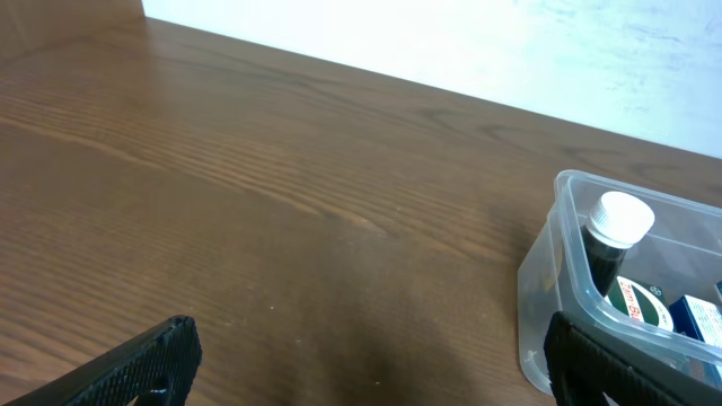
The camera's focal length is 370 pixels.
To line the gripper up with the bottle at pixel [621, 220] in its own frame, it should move 0.147 meters right and 0.027 meters down.
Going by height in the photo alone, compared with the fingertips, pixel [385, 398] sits lower.
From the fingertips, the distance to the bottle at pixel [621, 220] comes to 0.187 meters.
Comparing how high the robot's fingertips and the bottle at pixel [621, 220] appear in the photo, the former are lower.
